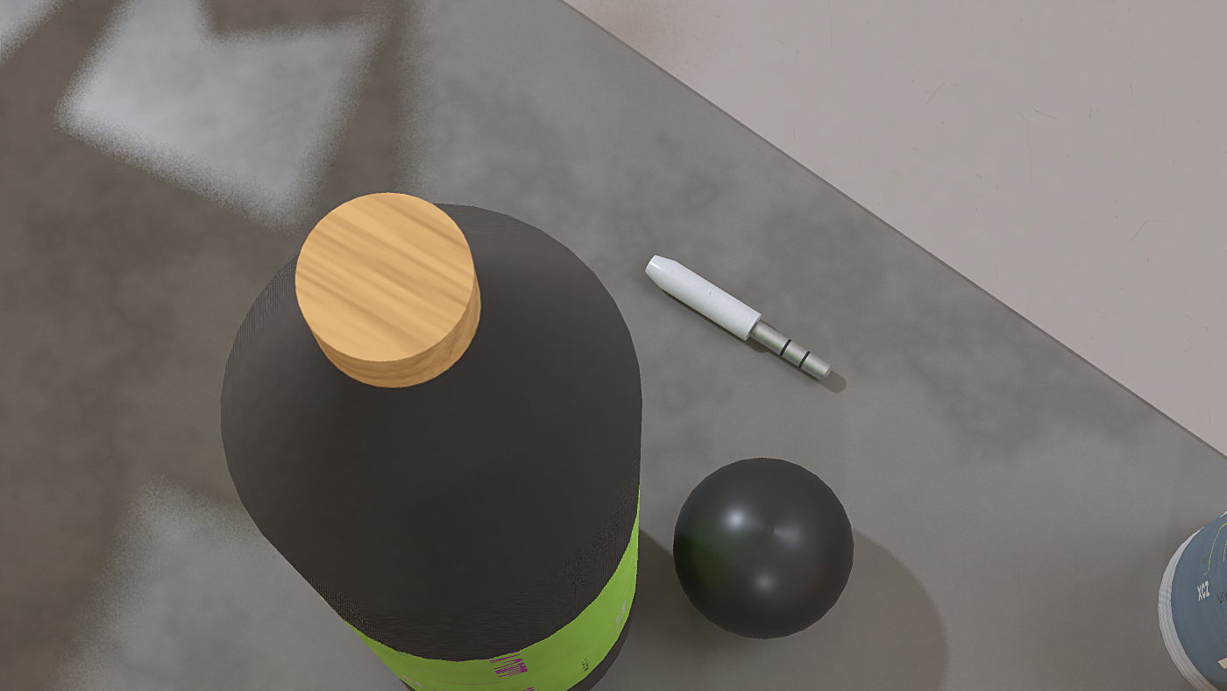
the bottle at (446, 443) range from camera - 13 in
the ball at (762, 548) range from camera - 22 in
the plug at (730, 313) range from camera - 25 in
